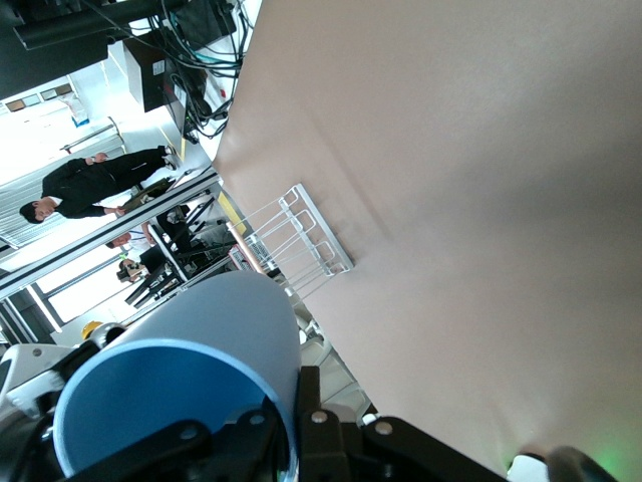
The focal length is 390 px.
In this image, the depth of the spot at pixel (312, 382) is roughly 14cm.
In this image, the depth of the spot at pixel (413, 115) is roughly 52cm.
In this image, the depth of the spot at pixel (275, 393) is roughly 12cm.
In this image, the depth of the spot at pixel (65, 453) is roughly 13cm.
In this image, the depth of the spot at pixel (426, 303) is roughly 72cm.
